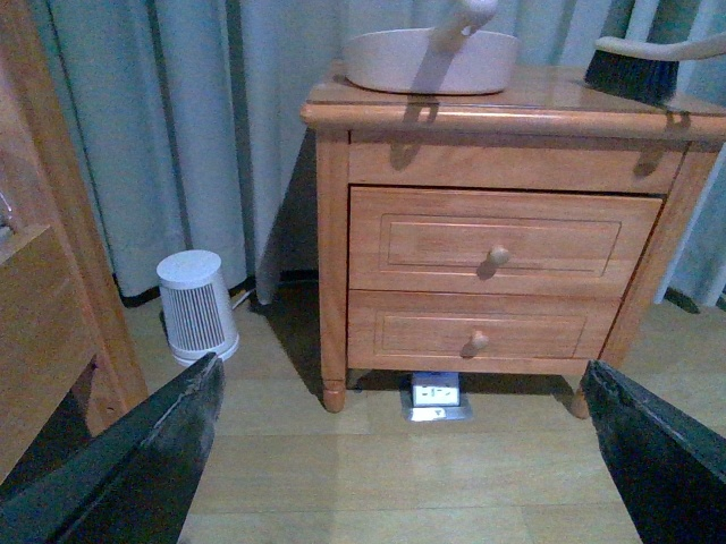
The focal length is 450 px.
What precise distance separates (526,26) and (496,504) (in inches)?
29.60

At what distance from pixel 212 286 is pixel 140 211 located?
19.4cm

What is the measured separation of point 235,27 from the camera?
740mm

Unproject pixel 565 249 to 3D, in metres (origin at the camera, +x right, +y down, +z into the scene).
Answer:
(0.258, -0.036, 0.573)

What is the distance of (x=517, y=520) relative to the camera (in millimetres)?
605

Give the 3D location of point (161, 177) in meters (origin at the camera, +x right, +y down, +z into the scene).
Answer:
(-0.368, -0.185, 0.826)

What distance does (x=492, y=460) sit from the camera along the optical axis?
2.231 feet

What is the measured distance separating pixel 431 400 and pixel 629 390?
69.2 centimetres

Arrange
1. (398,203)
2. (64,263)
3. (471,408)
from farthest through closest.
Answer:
(471,408), (398,203), (64,263)

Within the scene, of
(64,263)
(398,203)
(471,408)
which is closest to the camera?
(64,263)

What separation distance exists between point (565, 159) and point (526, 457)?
0.44m

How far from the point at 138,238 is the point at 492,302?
0.62m

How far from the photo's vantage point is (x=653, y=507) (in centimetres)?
8.1

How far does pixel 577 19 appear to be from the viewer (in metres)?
0.73

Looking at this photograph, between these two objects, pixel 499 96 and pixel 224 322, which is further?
pixel 224 322

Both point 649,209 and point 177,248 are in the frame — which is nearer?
point 649,209

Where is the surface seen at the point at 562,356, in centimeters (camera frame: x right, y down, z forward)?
(29.6, 11.6, 66.7)

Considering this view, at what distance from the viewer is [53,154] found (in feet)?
1.40

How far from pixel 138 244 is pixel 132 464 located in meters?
0.84

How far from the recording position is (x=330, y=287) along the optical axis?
0.60m

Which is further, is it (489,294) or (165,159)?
(165,159)

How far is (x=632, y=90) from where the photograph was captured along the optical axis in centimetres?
55.0

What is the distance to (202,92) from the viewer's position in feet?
2.45
